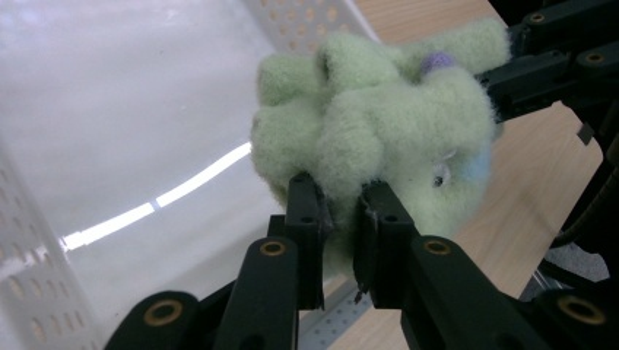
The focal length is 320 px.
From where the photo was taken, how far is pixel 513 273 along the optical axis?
29.2 centimetres

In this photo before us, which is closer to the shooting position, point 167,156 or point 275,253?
point 275,253

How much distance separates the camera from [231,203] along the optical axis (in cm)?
20.8

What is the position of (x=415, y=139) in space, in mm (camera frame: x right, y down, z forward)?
(29, -10, 86)

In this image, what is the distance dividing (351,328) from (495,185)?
0.22 meters

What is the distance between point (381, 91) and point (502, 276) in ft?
0.90

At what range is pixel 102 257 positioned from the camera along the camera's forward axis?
0.550 feet

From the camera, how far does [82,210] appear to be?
17.1cm

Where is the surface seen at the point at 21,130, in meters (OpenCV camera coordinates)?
(-0.158, -0.025, 0.172)

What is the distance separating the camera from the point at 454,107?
8.7 centimetres

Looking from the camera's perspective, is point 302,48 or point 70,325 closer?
point 70,325

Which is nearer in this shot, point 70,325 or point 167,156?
point 70,325

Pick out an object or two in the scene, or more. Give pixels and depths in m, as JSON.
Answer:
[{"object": "basket floor", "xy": [110, 117], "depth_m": 0.195}, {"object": "fuzzy toy", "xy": [380, 124], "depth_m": 0.084}]

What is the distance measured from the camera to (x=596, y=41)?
14.2 cm

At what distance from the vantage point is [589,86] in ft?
0.39

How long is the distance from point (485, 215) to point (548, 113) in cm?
22.7

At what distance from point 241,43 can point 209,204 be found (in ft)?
0.46

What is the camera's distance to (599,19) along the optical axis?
0.455 ft
